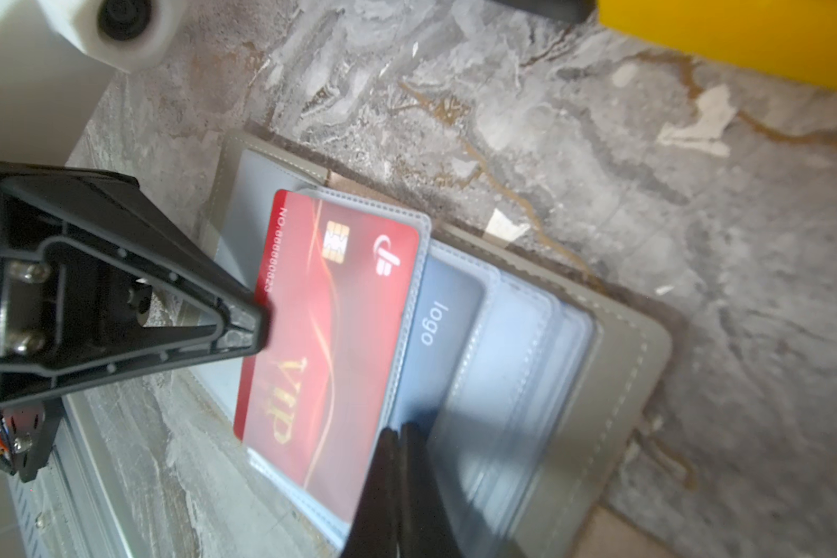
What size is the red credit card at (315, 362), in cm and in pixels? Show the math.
Actual span ~ 8.4 cm
Opposite edges: (290, 478), (349, 208)
Apparent span = sqrt((349 - 290)**2 + (478 - 208)**2) = 276 px
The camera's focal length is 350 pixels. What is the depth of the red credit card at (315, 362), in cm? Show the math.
Distance from the camera = focal length * actual span / apparent span = 350 * 8.4 / 276 = 10.7 cm
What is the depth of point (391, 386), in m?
0.099
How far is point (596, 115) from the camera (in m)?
0.084
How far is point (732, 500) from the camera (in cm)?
6.9
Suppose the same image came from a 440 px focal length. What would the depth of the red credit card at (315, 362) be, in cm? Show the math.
Distance from the camera = focal length * actual span / apparent span = 440 * 8.4 / 276 = 13.4 cm
